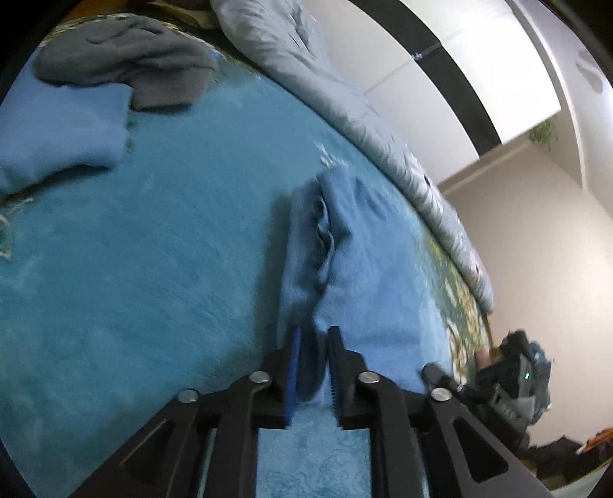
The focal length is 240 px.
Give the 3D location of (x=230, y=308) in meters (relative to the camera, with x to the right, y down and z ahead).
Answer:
(-0.050, 0.025, 0.140)

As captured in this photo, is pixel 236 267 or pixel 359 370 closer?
pixel 359 370

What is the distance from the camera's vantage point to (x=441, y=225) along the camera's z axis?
66.4cm

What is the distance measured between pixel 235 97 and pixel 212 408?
1.206ft

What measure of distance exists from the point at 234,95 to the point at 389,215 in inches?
11.13

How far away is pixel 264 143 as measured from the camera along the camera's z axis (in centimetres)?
25.7

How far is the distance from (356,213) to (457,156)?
6.675ft

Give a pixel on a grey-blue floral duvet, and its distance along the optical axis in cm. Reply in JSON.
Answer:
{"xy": [345, 100], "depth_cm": 49.1}

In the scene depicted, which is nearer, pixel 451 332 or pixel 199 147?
pixel 199 147

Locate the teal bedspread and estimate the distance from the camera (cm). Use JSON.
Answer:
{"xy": [153, 249], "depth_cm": 11.7}

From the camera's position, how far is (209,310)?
129 mm

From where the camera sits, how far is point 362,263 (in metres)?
0.181

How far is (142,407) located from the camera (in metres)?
0.077

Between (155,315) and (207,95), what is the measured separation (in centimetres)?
28.1

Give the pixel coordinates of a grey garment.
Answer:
[127,65]

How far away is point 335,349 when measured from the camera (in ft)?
0.334

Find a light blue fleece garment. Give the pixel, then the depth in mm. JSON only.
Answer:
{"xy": [356, 264], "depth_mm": 175}

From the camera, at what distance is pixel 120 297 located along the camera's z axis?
0.305ft

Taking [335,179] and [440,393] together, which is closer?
[440,393]

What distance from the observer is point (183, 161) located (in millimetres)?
159

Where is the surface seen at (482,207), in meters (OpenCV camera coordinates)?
(2.343, -0.840, 2.496)
